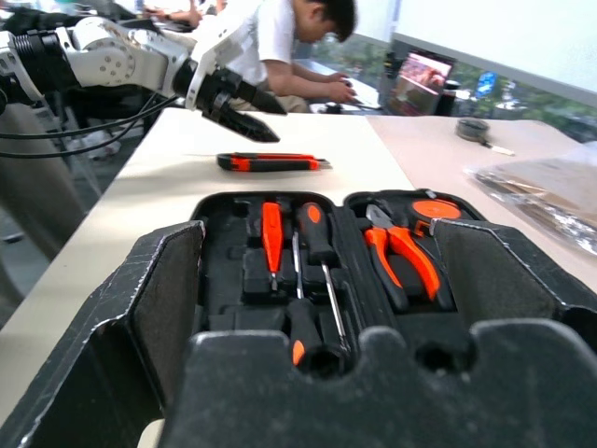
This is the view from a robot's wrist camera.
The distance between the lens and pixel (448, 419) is 40 mm.
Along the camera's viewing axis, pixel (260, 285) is 294 mm out.
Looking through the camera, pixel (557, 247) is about 400 mm away.
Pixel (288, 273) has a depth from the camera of 304 mm.
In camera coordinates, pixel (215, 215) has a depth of 386 mm.
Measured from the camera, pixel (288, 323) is 270 mm away.
